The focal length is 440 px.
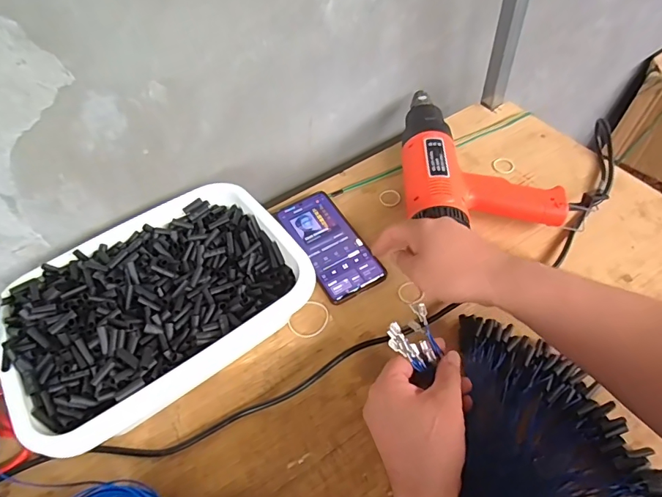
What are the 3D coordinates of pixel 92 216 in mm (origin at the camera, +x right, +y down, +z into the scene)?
(-299, -40, 556)

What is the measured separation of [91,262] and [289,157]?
1.041 ft

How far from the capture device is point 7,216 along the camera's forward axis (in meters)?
0.496

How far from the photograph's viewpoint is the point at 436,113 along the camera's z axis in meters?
0.613

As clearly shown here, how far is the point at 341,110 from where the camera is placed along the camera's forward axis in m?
0.672

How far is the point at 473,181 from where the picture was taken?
552 mm

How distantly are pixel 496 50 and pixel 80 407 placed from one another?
696 mm

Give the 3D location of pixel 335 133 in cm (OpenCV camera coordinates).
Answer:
(0.6, -17.9, 69.1)

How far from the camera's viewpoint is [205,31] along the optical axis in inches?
19.26

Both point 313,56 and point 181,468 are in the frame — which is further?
point 313,56

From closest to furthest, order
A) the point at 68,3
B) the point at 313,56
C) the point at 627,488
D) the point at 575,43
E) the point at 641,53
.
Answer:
the point at 627,488 < the point at 68,3 < the point at 313,56 < the point at 575,43 < the point at 641,53

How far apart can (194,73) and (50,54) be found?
14.3cm

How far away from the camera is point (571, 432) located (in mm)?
405

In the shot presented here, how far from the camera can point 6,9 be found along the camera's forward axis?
0.388m

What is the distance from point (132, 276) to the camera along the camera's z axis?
464mm

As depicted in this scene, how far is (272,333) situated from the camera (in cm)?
50.1

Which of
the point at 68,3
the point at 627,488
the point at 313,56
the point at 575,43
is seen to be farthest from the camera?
the point at 575,43

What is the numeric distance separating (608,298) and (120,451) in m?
0.458

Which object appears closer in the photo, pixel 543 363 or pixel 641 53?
pixel 543 363

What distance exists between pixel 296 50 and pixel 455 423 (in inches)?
18.45

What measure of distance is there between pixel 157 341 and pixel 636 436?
0.450m

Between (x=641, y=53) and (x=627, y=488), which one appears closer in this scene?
(x=627, y=488)

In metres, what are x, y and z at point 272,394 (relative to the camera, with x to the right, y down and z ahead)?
(-0.060, 0.151, 0.459)
